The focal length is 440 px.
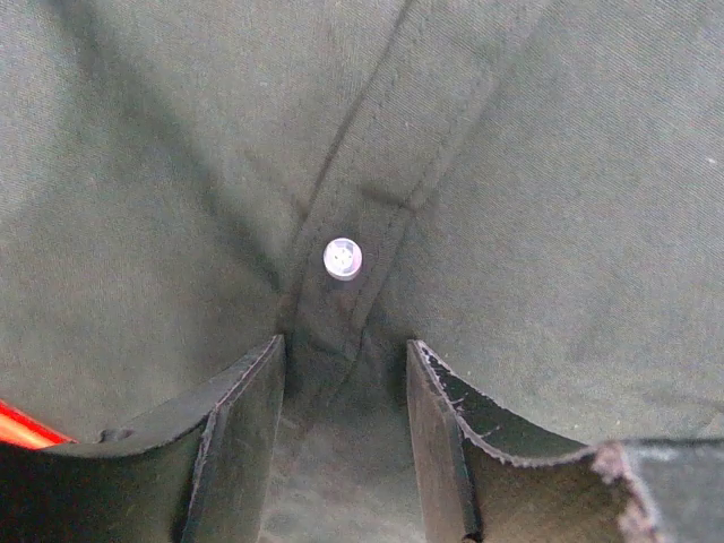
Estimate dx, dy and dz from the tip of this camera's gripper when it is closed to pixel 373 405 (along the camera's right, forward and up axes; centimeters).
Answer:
(1.0, 0.7, -2.2)

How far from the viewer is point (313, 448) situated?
0.17 meters

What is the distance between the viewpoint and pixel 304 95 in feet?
0.39

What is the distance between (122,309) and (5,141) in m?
0.06

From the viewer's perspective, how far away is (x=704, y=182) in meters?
0.12

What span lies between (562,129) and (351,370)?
9.7cm

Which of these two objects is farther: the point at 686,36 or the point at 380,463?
the point at 380,463

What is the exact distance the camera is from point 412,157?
0.396 feet

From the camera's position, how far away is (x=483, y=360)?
0.469 ft

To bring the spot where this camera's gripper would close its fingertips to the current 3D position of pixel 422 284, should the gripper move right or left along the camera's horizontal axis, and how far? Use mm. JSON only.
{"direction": "right", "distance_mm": 24}

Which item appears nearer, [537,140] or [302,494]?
[537,140]

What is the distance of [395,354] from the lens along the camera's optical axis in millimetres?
146

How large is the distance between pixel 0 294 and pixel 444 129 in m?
0.16

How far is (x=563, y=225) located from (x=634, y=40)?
4.8 cm

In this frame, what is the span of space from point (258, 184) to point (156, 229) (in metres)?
0.04

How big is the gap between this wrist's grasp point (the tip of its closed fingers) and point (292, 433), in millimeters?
42

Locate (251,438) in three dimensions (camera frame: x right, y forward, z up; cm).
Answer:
(-2.7, 10.0, -3.7)

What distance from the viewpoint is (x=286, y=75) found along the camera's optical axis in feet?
0.38

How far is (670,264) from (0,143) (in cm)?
20.0

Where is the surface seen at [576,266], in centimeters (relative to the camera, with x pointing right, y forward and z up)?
(6.1, 13.0, 0.3)

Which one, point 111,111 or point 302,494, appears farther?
point 302,494

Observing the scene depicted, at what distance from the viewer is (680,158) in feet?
0.38

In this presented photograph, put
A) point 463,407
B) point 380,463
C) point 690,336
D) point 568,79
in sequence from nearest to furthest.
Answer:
point 463,407
point 568,79
point 690,336
point 380,463

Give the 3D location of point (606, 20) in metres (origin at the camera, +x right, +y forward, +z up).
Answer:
(0.057, 0.104, 0.061)

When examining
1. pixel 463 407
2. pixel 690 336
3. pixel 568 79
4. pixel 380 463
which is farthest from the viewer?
pixel 380 463

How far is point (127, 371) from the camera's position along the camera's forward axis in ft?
0.52

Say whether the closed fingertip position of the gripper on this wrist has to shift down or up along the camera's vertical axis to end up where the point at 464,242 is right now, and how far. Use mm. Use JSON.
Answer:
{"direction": "up", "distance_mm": 34}
